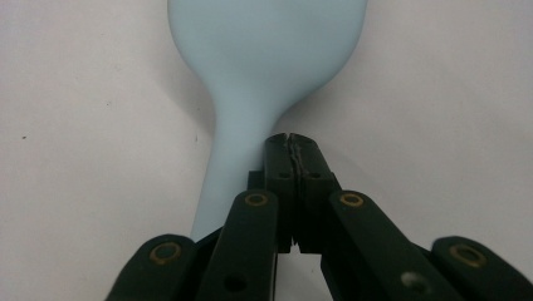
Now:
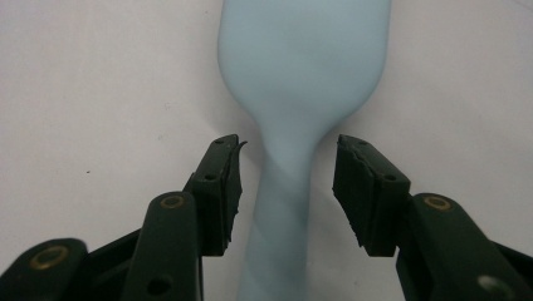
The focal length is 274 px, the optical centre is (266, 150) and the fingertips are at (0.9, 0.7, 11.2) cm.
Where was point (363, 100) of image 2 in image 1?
[333, 75]
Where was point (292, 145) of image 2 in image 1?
[247, 123]
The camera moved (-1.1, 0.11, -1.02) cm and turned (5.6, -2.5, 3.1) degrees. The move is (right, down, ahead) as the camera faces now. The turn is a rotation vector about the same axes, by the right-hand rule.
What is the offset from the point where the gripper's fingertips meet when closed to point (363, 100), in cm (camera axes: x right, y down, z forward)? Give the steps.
Same point in image 1: (333, 75)
Lens distortion: small
With the camera's turn undone = (333, 75) rotated by (-5.6, 2.5, -3.1) degrees = (341, 99)
Disparity in x = 341 - 363 = -22 px
Pixels from centre = 341 - 266 = 75 px
Depth = (focal length * move right - pixels from centre * move ahead) / disparity = (274 * (-1.1) - 75 * (-1.02)) / (-22) = (-301.4 - (-76.5)) / (-22) = -224.9 / (-22) = 10.2 cm
Right of the camera = (x - centre x) * depth / focal length = (363 - 266) * 10.2 / 274 = 3.6 cm
Down from the camera = (y - centre y) * depth / focal length = (100 - 150) * 10.2 / 274 = -1.9 cm
From the fingertips = (right, down, depth) - fingertips = (3.6, -1.9, 10.2) - (0.9, 0.7, 11.2) = (2.7, -2.6, -1.0) cm
Between the fingers? no
